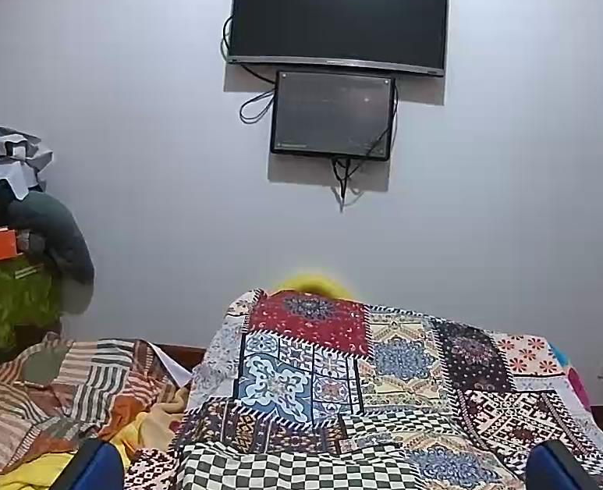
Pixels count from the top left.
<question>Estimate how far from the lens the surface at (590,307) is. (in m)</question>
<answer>1.648</answer>
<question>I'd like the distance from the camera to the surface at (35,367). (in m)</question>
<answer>1.062</answer>
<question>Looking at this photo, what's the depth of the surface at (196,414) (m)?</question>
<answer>0.719</answer>
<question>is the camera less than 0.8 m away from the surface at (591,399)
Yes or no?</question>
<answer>No</answer>
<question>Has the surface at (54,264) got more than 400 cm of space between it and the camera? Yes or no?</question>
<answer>No</answer>
